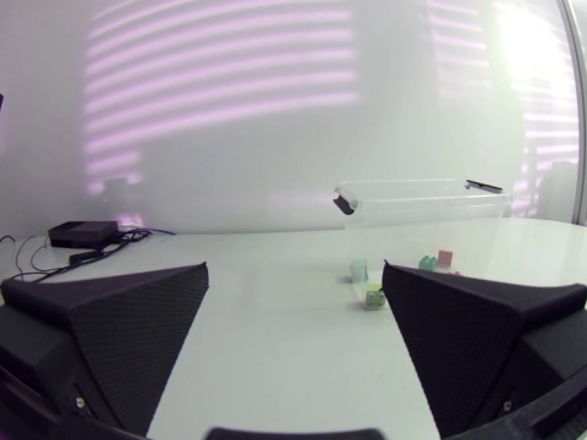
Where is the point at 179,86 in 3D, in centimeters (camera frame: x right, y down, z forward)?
(-34.0, -38.9, 69.9)

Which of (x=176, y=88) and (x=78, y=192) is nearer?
(x=176, y=88)

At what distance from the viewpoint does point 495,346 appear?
0.043 meters

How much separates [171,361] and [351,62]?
83.0 centimetres

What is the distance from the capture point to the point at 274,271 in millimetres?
558

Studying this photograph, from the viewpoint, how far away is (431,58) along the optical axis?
698 millimetres

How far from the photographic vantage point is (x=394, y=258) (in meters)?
0.381

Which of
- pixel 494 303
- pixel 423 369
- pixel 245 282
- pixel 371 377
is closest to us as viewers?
pixel 494 303

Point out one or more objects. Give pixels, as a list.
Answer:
- container (422, 194)

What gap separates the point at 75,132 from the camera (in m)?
0.710

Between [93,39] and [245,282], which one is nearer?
[245,282]

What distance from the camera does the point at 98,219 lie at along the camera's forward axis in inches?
31.20

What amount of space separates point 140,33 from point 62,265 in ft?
2.413

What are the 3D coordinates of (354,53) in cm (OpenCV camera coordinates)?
(17.9, -48.7, 69.4)

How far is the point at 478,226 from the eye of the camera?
365mm

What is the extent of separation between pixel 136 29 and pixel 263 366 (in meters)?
0.975

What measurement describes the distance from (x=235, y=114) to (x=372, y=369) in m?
0.702

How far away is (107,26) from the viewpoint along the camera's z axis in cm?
61.5
